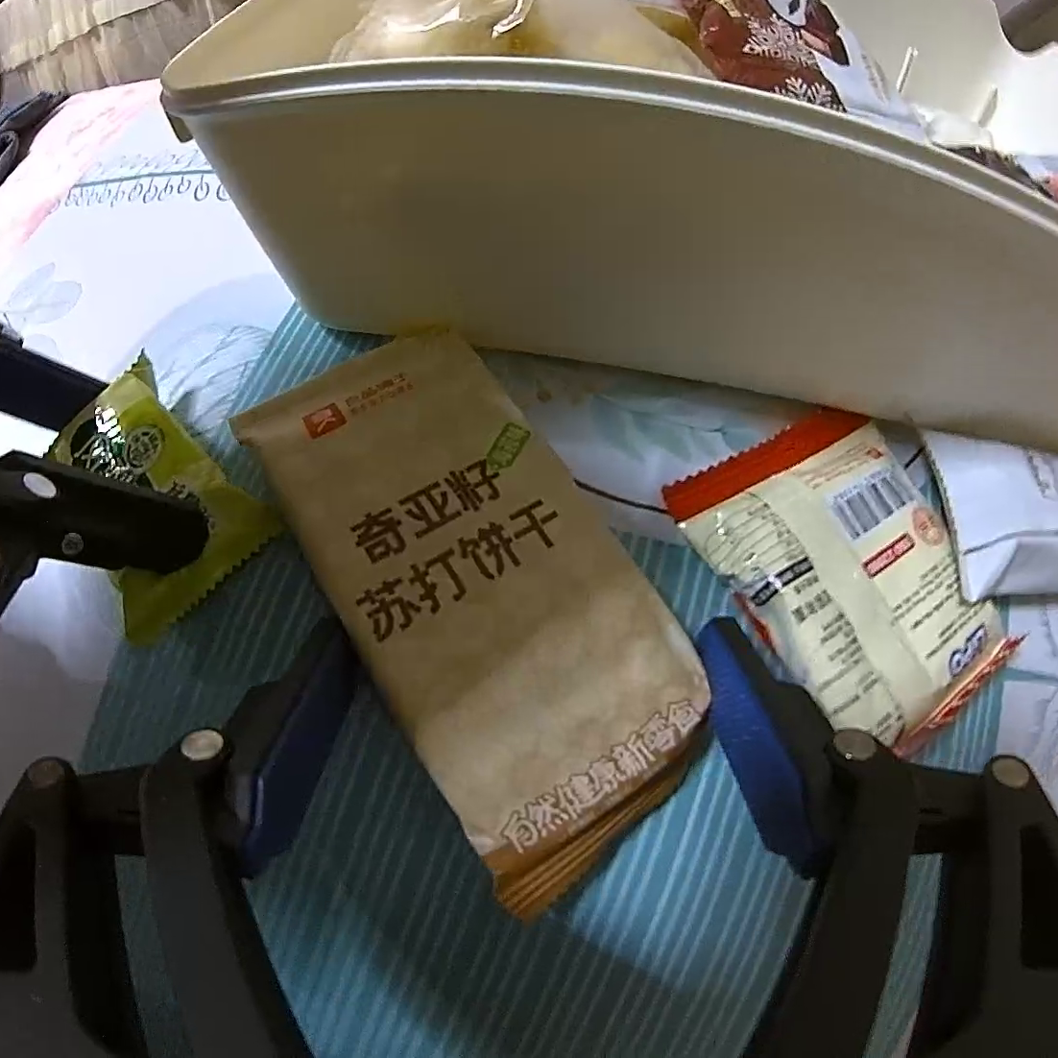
Query: Check whether the camera can see a red-edged white packet. Format: JSON
Result: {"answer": true}
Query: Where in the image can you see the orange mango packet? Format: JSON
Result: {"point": null}
Query: Give the pixel coordinates of a white bin. Format: JSON
Result: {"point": [716, 232]}
Query: Locate a brown soda-cracker packet with one point. Format: JSON
Result: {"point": [495, 607]}
